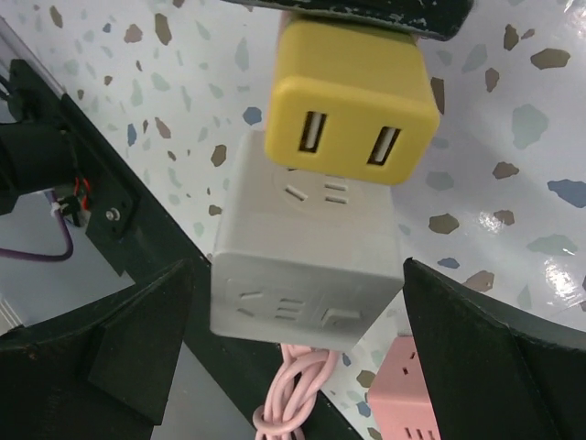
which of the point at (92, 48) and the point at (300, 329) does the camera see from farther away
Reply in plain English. The farther one is the point at (92, 48).
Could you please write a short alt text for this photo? A robot gripper reaches toward cube-shaped plugs on a speckled terrazzo-style surface.
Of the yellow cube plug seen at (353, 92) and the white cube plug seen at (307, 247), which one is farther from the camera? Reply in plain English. The white cube plug lies farther out.
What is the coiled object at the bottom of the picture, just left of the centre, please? A pink cord
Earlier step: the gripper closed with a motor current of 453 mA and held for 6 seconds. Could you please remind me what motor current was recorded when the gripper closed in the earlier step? The recorded motor current was 453 mA.
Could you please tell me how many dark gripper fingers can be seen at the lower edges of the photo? There are two dark gripper fingers.
